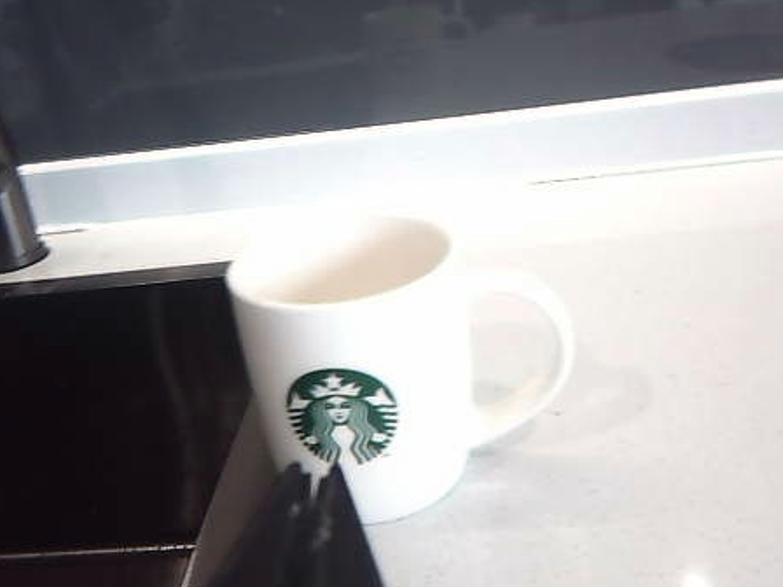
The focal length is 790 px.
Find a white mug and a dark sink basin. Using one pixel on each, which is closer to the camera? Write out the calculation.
White mug: at (350, 304), depth ~ 25.9 cm
Dark sink basin: at (27, 437), depth ~ 54.1 cm
Depths: 25.9 < 54.1
Answer: white mug
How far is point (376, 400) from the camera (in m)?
0.269
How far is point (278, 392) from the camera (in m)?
0.277
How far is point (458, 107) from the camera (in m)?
0.625
